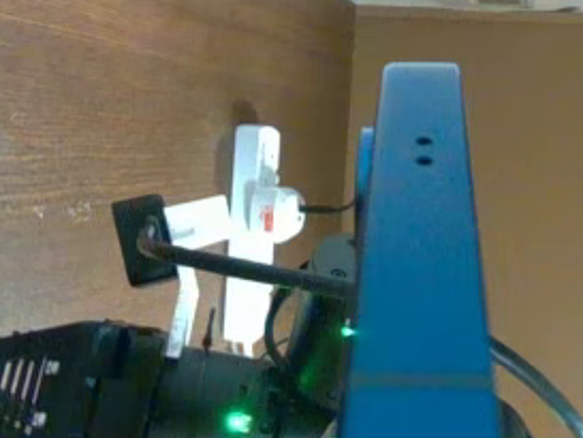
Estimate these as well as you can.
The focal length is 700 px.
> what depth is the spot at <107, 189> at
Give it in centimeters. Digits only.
48.4
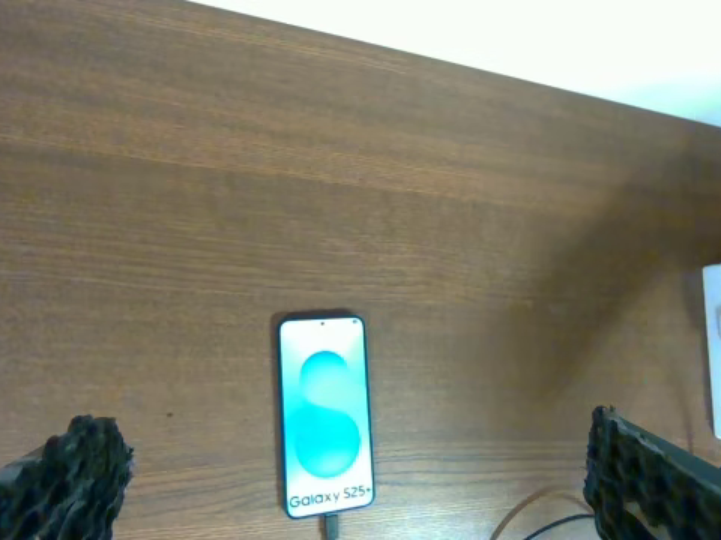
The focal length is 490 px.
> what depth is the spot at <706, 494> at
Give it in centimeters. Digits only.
6.6
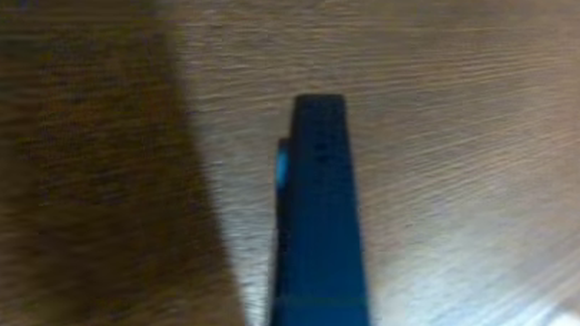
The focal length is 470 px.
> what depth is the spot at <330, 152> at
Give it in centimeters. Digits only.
6.9
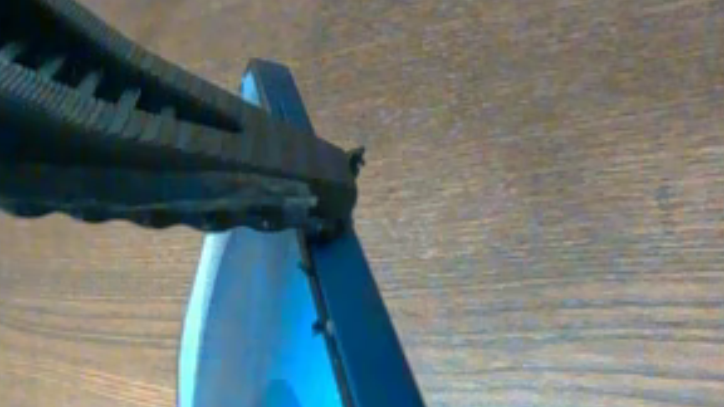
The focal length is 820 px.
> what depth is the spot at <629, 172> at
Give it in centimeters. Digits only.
21.0
